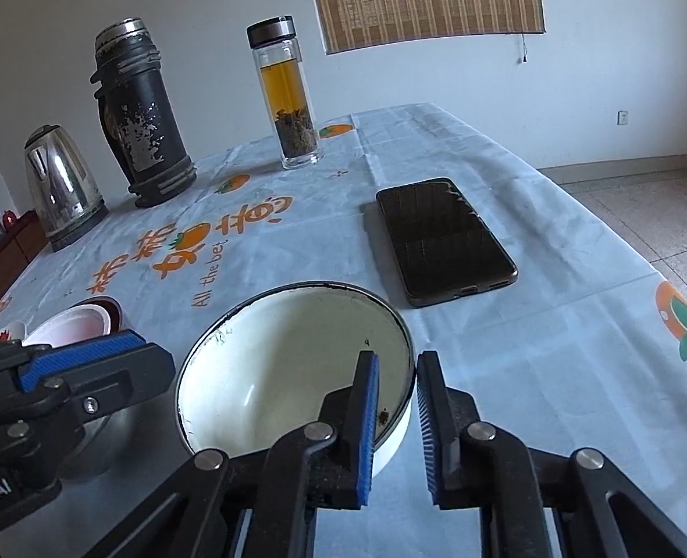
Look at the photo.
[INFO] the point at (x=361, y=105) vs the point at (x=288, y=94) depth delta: 1.25 m.
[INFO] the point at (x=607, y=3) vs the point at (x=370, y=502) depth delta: 1.03 m.
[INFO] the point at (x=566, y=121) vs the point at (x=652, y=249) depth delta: 0.43 m.
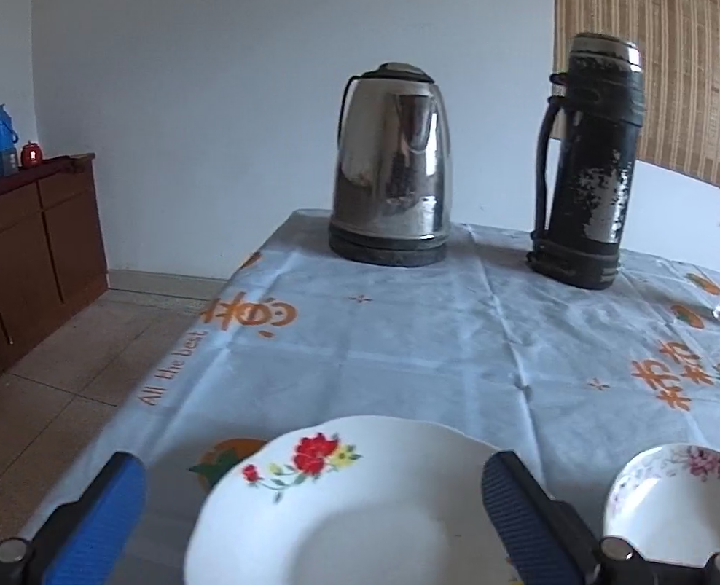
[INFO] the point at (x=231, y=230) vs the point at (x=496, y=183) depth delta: 0.27 m.
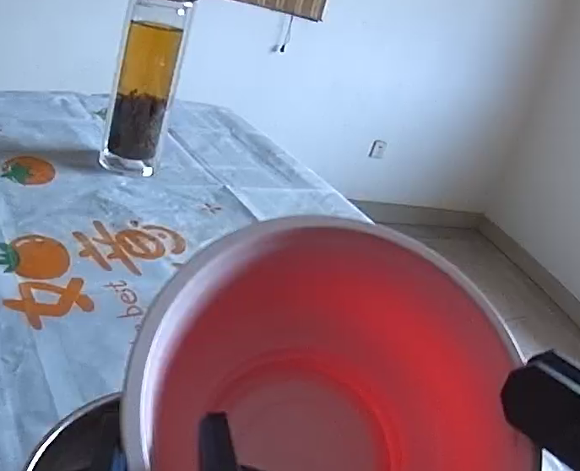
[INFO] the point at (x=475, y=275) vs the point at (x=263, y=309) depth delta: 2.68 m.
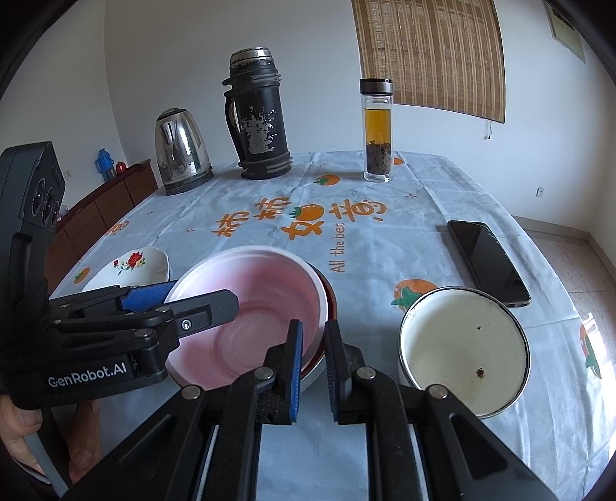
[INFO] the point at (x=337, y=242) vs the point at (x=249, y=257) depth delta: 0.13 m.
